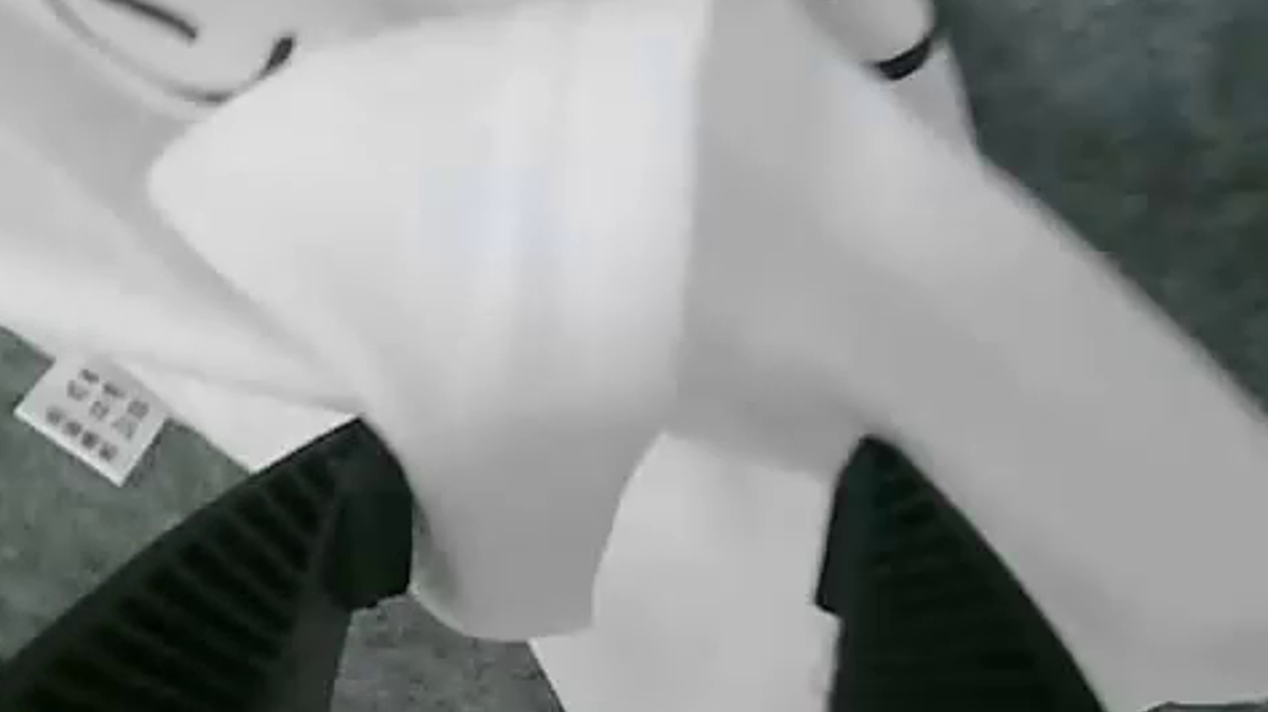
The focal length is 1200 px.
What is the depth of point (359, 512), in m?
0.119
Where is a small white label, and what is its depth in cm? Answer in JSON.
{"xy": [84, 405], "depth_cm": 19.6}
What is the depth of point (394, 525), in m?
0.125
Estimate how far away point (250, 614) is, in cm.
10.0
